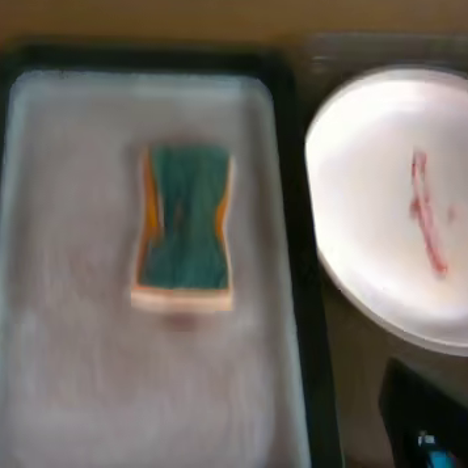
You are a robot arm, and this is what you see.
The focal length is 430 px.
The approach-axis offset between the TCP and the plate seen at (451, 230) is 184 mm.
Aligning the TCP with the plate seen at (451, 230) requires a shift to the right.
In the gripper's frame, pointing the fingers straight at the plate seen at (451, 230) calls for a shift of 185 mm right and 50 mm down.
